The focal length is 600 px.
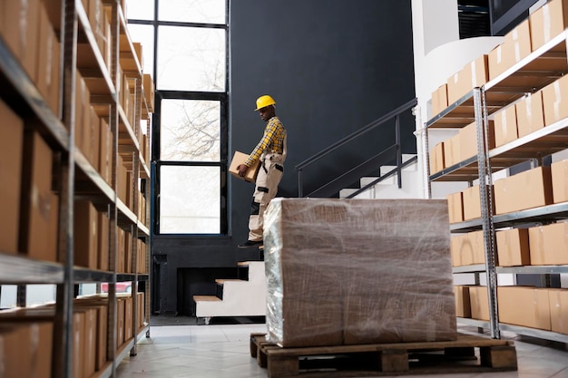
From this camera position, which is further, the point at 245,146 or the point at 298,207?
the point at 245,146

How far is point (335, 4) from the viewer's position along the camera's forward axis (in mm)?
9109

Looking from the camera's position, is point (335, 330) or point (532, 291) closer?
point (335, 330)

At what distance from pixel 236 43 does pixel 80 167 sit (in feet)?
22.6

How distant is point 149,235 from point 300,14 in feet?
15.9

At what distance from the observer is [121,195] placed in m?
3.47

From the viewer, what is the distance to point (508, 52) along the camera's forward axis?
427cm

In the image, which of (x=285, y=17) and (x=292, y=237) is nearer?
(x=292, y=237)

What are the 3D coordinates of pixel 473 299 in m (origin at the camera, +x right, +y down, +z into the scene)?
(1.53, 0.89, 4.86)

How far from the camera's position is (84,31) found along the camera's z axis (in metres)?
2.23

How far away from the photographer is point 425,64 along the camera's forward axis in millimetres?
7523

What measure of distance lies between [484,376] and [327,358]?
936mm

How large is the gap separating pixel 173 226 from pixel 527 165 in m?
4.64

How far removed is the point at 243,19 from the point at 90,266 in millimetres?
6893

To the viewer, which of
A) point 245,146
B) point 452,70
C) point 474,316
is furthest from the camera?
point 245,146

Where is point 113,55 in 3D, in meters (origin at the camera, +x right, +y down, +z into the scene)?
(-0.85, -0.67, 3.00)

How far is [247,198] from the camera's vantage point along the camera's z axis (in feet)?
27.3

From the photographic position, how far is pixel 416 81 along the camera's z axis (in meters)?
7.85

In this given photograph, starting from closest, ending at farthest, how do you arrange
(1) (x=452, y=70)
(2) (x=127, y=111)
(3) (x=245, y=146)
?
1. (2) (x=127, y=111)
2. (1) (x=452, y=70)
3. (3) (x=245, y=146)

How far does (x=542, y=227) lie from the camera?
388 cm

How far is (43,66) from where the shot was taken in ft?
5.53

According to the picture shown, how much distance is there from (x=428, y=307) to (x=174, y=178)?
5743 mm

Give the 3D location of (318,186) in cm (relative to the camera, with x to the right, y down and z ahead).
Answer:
(50, -4, 866)
